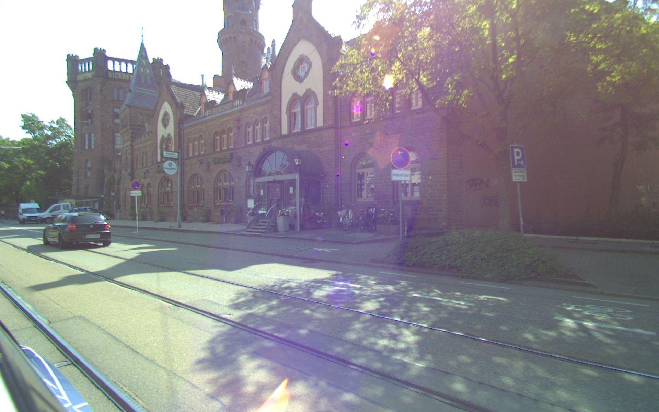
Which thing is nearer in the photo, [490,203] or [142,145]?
[490,203]

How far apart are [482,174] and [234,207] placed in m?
15.8

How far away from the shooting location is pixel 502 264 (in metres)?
7.52

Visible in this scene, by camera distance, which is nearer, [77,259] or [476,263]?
[476,263]

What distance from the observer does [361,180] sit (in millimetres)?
20101

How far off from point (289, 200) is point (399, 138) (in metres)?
7.83

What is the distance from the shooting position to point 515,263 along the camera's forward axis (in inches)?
289

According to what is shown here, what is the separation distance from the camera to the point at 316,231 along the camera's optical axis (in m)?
17.2

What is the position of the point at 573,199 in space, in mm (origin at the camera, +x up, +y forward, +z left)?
(242, 17910, -13035)

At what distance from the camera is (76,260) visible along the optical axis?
34.9 ft

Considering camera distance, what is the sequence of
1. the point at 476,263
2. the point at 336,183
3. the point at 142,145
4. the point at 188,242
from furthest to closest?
the point at 142,145 → the point at 336,183 → the point at 188,242 → the point at 476,263

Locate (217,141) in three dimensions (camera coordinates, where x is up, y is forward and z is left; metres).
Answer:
(4.75, 26.67, 8.37)

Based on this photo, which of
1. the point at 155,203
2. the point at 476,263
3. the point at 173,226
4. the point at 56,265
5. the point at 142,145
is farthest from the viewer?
the point at 142,145

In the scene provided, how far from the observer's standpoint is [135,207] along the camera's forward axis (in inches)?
1415

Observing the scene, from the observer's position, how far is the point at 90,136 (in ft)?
163

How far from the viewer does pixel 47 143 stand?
7016 cm

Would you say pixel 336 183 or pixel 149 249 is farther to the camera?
pixel 336 183

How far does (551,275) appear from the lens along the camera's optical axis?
6.94m

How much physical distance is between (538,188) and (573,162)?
310 cm

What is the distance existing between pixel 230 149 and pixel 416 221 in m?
15.2

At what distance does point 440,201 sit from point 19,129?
96.1 metres

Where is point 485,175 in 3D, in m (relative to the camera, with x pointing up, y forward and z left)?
(1.26, 15.44, -7.25)

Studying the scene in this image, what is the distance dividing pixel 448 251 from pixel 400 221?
6131 mm
